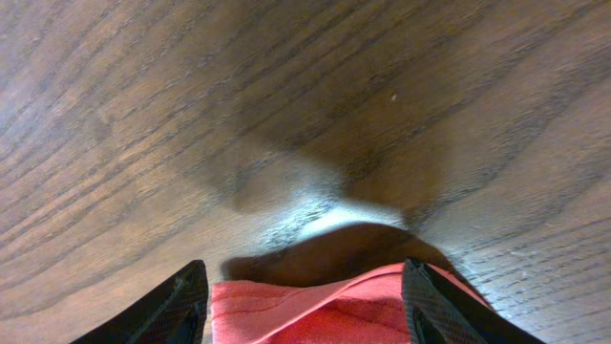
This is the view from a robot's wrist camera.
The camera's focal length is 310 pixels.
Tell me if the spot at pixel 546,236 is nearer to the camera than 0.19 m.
yes

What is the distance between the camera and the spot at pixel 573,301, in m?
about 0.102 m

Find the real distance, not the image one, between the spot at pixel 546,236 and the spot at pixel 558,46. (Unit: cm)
about 5.7 cm

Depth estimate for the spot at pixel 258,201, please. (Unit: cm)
about 11.6 cm

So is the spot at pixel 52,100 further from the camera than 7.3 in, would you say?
no

